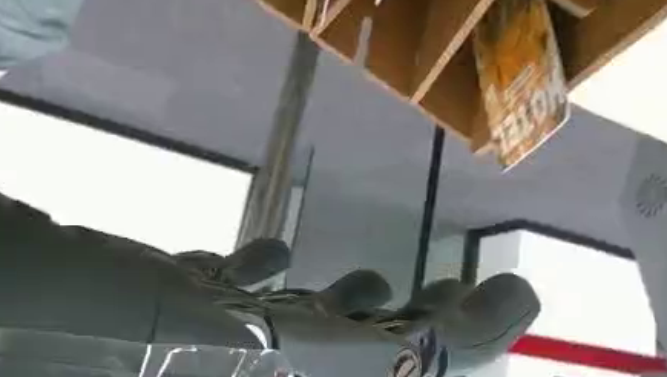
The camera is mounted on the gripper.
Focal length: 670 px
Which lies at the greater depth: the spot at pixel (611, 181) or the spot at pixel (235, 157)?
Looks like the spot at pixel (235, 157).

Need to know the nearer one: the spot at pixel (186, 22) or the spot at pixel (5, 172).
Closer: the spot at pixel (186, 22)

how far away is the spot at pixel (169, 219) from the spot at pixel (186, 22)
Close to 4.2 feet.

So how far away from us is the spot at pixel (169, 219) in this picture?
10.3 feet, roughly.

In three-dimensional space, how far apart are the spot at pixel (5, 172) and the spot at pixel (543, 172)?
My estimate is 7.6 feet.

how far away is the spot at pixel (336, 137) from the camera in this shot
I'd say 9.0 feet.

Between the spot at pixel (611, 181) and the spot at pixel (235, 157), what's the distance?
Around 5.7 feet, point to point.

